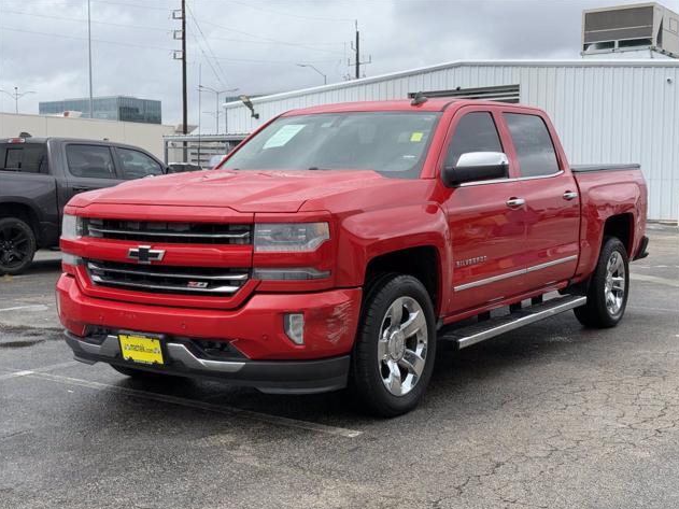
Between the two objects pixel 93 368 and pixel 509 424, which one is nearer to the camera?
pixel 509 424

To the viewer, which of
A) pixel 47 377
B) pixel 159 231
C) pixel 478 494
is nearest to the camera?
pixel 478 494

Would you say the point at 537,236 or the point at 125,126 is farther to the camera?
the point at 125,126

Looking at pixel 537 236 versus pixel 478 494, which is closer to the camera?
pixel 478 494

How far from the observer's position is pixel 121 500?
3.67 metres

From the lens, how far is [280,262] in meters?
4.26

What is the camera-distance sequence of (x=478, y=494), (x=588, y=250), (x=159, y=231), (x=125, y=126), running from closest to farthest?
1. (x=478, y=494)
2. (x=159, y=231)
3. (x=588, y=250)
4. (x=125, y=126)

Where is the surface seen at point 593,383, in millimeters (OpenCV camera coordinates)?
(1720, 874, 5685)

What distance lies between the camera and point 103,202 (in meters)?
4.77

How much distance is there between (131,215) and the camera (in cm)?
456

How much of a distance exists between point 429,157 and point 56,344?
3598 millimetres

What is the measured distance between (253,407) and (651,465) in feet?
7.50

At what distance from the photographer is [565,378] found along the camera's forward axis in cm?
585

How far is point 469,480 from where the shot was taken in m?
3.90

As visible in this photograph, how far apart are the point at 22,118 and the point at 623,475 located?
53.9m

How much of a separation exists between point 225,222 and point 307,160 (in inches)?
60.7

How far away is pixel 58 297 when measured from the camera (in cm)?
501

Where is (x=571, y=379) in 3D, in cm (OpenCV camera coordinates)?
(161, 86, 581)

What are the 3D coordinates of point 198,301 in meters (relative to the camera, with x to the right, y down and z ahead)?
(-0.74, 0.25, 4.38)

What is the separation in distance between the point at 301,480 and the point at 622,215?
5077 millimetres

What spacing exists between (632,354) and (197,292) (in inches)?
149

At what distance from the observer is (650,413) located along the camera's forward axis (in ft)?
16.4

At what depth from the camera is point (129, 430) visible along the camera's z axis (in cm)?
466
